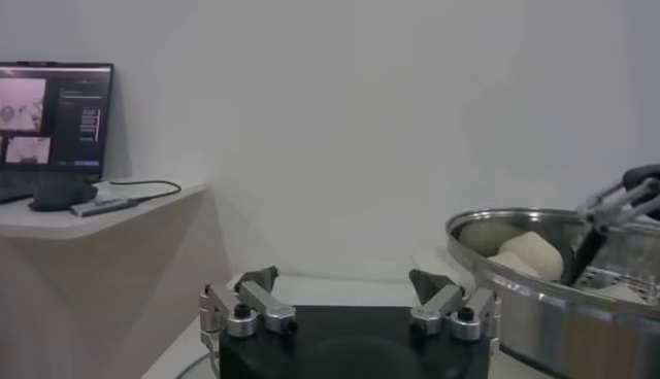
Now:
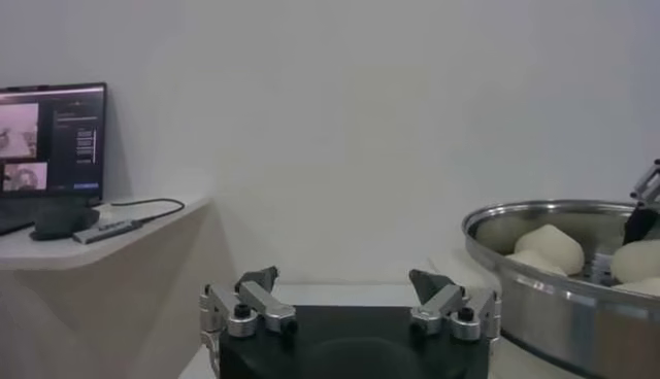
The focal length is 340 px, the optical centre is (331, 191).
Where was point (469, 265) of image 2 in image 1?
[448, 263]
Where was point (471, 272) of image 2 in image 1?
[451, 270]
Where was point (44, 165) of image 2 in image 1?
[48, 140]
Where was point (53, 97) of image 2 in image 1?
[60, 74]
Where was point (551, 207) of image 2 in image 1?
[534, 215]
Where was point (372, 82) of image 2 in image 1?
[374, 82]
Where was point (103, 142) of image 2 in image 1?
[107, 122]
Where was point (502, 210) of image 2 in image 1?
[487, 215]
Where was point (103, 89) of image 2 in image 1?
[110, 69]
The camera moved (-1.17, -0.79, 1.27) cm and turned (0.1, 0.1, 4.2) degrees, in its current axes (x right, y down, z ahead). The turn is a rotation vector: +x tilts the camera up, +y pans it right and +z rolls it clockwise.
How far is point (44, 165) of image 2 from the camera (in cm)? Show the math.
Match in image 1: (48, 140)
Lens distortion: small
Corrected for the turn = (48, 140) rotated by (-0.1, -0.1, -4.2) degrees = (44, 161)
Shift in y = 161 − 165 = -4 px, too small to triangulate
Depth ≈ 72.0 cm
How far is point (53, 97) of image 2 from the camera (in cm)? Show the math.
Match in image 1: (60, 74)
Lens distortion: small
Corrected for the turn = (60, 74) rotated by (-0.1, -0.1, -4.2) degrees = (51, 95)
Shift in x = 51 − 53 = -2 px, too small to triangulate
Depth ≈ 73.8 cm
